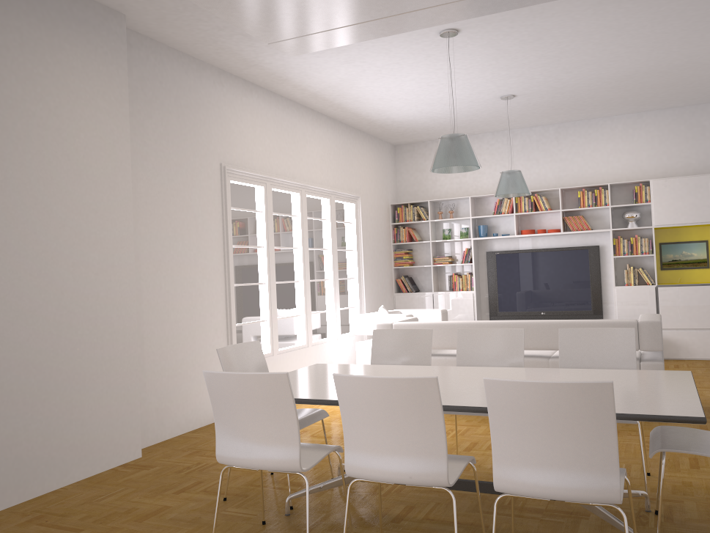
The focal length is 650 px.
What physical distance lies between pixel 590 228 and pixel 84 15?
722 centimetres

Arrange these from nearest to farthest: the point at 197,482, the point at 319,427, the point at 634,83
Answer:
1. the point at 197,482
2. the point at 319,427
3. the point at 634,83

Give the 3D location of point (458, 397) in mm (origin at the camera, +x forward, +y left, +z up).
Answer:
(3212, -509, -646)

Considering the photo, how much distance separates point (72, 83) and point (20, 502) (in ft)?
9.36

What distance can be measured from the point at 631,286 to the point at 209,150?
613 centimetres

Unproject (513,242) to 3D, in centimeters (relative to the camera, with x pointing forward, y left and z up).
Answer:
(1007, -245, 37)

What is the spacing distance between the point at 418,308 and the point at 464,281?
0.86 m

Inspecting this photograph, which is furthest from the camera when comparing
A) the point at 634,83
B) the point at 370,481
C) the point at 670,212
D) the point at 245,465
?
the point at 670,212

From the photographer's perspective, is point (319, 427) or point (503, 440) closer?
point (503, 440)

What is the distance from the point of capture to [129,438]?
16.4 ft

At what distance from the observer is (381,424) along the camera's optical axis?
277 centimetres

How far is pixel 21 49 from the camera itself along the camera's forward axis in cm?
427

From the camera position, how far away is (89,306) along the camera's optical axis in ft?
15.4

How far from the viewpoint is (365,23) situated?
5.11m

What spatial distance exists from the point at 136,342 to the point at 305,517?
2183 mm

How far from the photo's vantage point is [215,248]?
6355mm

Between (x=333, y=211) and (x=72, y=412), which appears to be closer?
(x=72, y=412)

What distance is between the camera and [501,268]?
10060mm

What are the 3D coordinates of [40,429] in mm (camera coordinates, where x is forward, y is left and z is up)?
(4282, 2070, -1071)

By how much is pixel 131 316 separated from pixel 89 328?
42cm

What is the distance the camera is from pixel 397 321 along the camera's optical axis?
6.69m

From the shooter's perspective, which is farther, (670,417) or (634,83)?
(634,83)

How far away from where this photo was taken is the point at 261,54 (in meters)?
6.21
